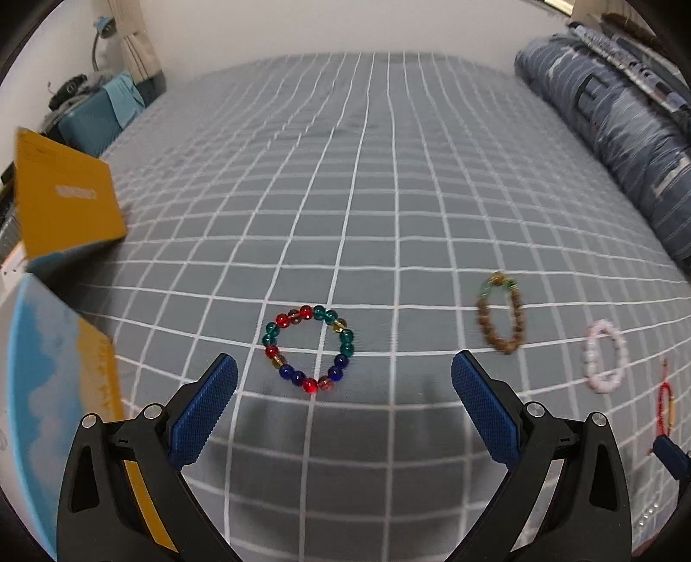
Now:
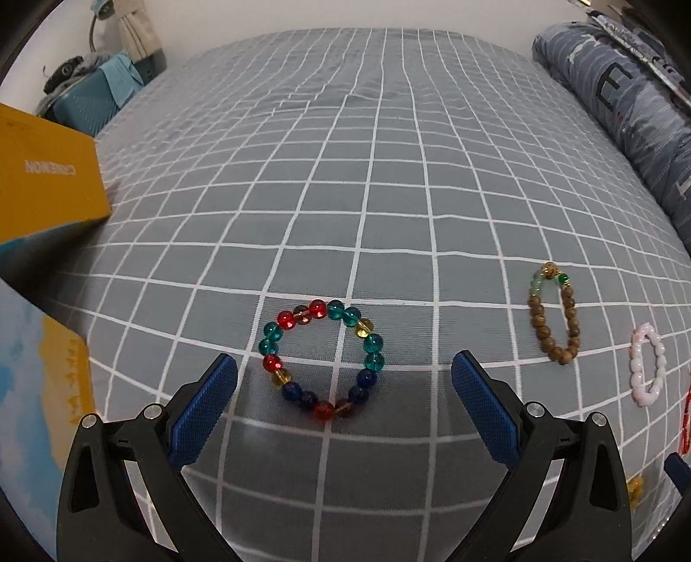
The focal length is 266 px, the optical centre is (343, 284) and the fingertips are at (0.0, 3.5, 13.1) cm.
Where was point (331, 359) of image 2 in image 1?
[315, 348]
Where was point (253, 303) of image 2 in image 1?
[257, 309]
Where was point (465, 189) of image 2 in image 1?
[430, 213]
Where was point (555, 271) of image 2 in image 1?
[503, 278]
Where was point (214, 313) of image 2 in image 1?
[227, 317]
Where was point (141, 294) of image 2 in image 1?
[164, 303]
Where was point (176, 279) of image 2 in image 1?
[194, 291]
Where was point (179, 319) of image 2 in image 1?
[199, 322]
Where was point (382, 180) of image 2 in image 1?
[360, 208]
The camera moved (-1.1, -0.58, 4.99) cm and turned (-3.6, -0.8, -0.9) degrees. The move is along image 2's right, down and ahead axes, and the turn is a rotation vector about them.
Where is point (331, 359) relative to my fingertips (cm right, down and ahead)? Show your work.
Match in image 1: (315, 348)
Lens distortion: small
Without the rotation = (315, 348) rotated by (3.6, 0.8, 0.9) degrees = (318, 330)
Disparity in y = 330 - 359 = -29 px
Pixels from centre = 330 - 284 = 46 px
Depth = (focal length · move down - pixels from centre · move ahead) / disparity = (266 · (-0.58) - 46 · 4.99) / (-29) = (-154.28 - 229.54) / (-29) = -383.82 / (-29) = 13.2 cm
Right of the camera ≈ -0.6 cm
Down from the camera ≈ 3.9 cm
Offset = (right, down, depth) - fingertips = (-0.6, 3.9, 13.2) - (0.0, 3.5, 13.1) = (-0.6, 0.4, 0.1) cm
Between the fingers? yes
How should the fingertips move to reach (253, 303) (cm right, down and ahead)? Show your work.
Match in image 1: (257, 309)
Lens distortion: small
Without the rotation = (257, 309) rotated by (3.6, 0.8, 0.9) degrees = (261, 291)
Disparity in y = 291 - 303 = -12 px
Pixels from centre = 291 - 284 = 7 px
Depth = (focal length · move down - pixels from centre · move ahead) / disparity = (266 · (-0.58) - 7 · 4.99) / (-12) = (-154.28 - 34.93) / (-12) = -189.21 / (-12) = 15.8 cm
Right of the camera ≈ -5.6 cm
Down from the camera ≈ 1.2 cm
Offset = (right, down, depth) - fingertips = (-5.6, 1.2, 15.8) - (0.0, 3.5, 13.1) = (-5.6, -2.3, 2.7) cm
Between the fingers? no
